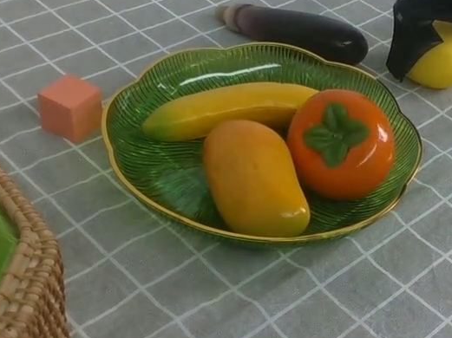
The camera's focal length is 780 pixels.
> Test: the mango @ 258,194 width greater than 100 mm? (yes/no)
no
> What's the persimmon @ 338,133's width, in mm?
79
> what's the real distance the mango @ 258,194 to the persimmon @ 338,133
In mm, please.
81
